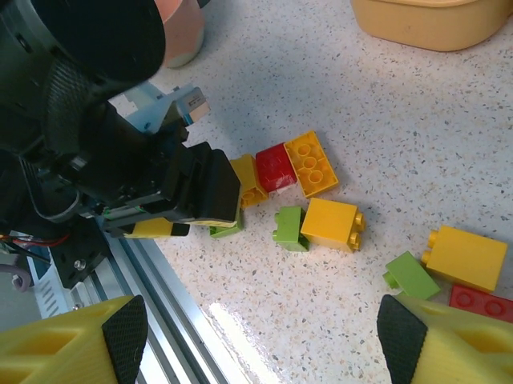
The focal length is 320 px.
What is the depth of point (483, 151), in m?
0.250
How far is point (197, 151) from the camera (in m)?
0.232
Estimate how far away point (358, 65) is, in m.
0.335
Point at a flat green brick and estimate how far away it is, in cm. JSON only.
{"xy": [413, 276], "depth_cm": 20.8}
